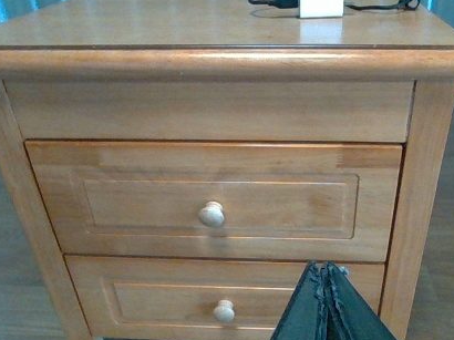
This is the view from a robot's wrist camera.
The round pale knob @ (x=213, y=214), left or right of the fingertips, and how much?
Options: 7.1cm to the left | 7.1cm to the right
7.1cm to the left

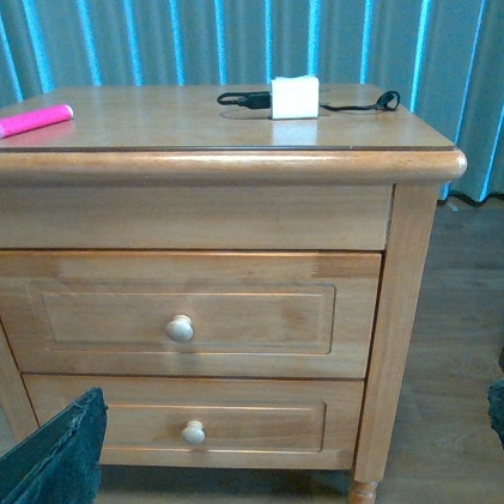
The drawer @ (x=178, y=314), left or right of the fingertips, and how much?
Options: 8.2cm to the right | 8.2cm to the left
8.2cm to the left

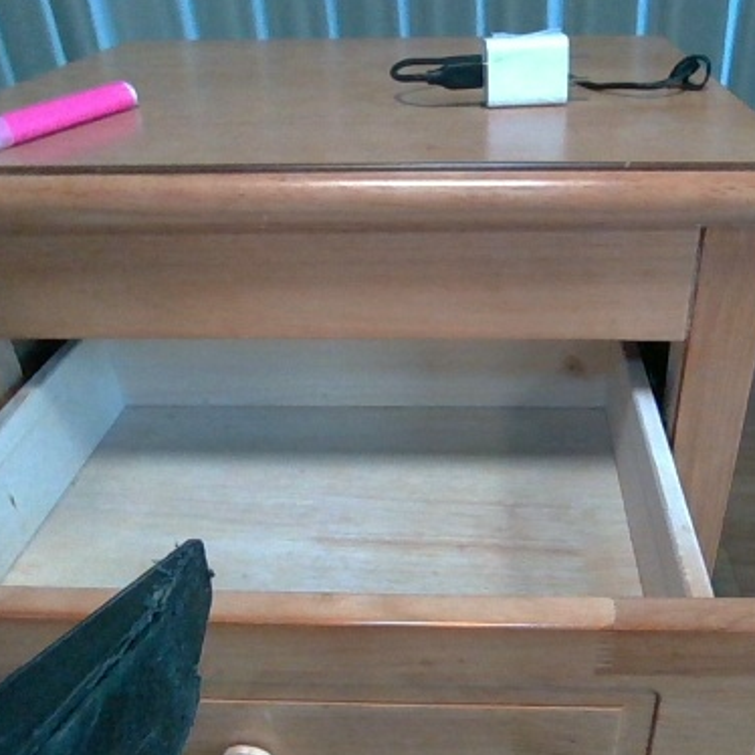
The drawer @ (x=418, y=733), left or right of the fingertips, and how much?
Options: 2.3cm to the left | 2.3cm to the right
2.3cm to the left

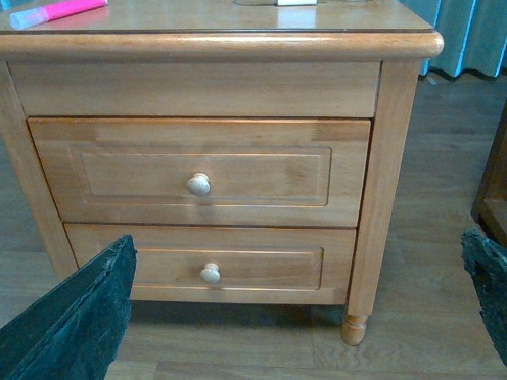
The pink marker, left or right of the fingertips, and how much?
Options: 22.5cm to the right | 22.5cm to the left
22.5cm to the left

